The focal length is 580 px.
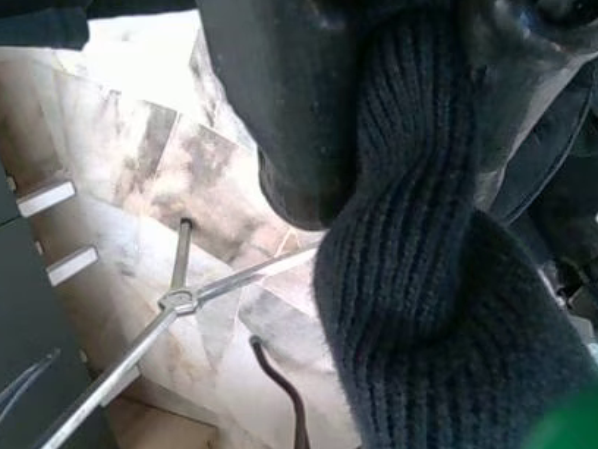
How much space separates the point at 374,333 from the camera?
57 mm

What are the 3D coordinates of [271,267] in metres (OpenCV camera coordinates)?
(-0.046, 0.077, 1.033)

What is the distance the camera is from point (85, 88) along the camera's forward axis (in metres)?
1.236

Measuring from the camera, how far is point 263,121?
0.065m

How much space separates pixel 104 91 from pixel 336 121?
1242 mm

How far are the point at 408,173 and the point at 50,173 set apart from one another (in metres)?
1.475

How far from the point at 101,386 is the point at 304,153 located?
3.001ft

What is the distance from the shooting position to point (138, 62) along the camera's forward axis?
114.4 cm

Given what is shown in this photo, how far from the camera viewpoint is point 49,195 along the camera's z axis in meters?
1.324

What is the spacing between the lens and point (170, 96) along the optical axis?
1.142m

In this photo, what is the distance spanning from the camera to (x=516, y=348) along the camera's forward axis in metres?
0.059

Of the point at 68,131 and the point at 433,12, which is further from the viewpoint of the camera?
the point at 68,131

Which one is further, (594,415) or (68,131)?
(68,131)

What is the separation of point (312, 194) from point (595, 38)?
0.116ft

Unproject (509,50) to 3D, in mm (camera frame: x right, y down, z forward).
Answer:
(20, -17, 57)

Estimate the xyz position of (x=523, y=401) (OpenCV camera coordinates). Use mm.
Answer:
(23, 18, 58)

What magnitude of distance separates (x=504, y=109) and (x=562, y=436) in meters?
0.035

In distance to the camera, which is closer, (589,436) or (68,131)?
(589,436)

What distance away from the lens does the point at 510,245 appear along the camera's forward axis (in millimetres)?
61

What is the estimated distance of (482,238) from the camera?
0.061 metres
